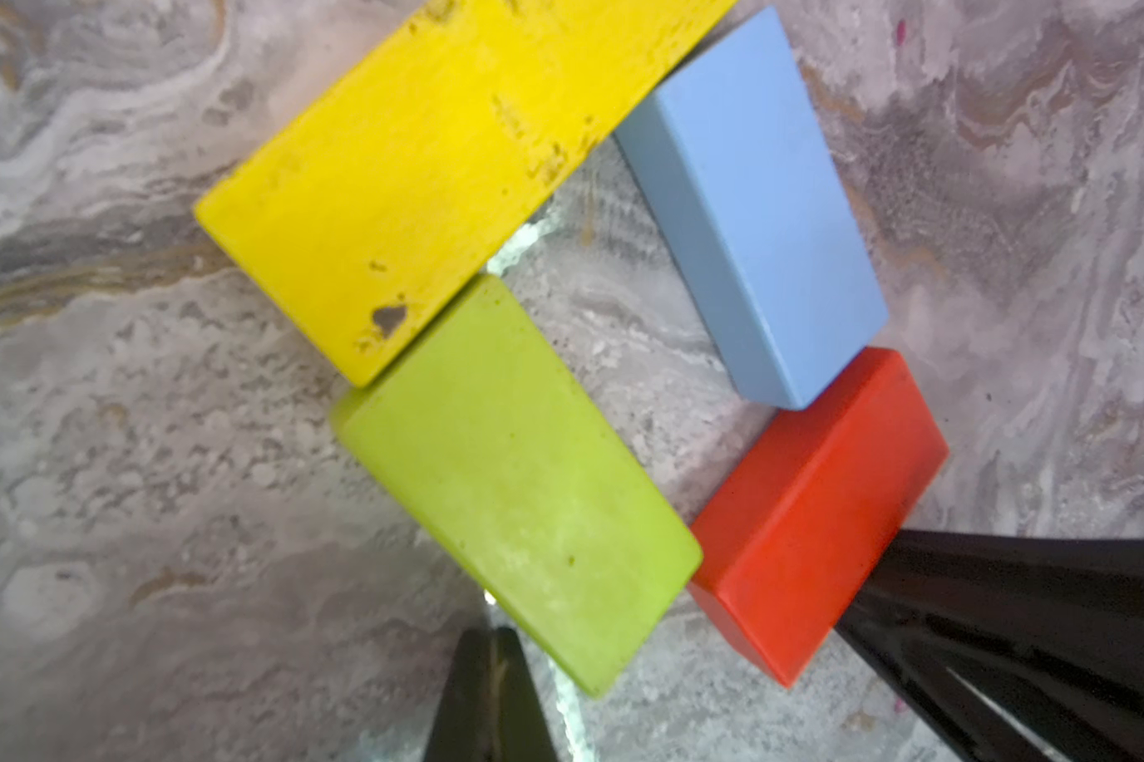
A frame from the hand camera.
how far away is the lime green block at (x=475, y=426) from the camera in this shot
Estimated at 0.079 m.

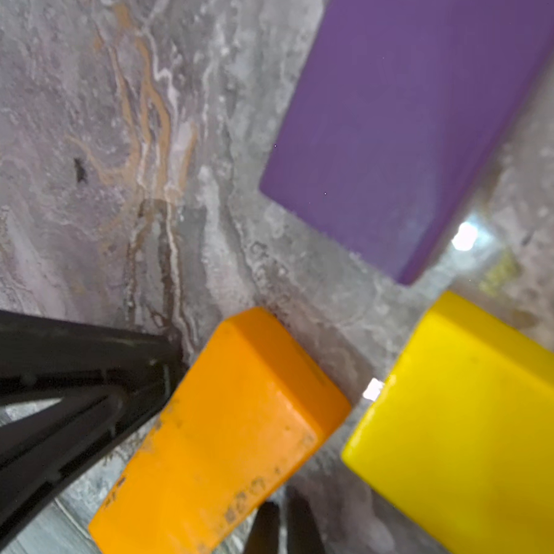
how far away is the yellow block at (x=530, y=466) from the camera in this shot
Estimated at 0.056 m.

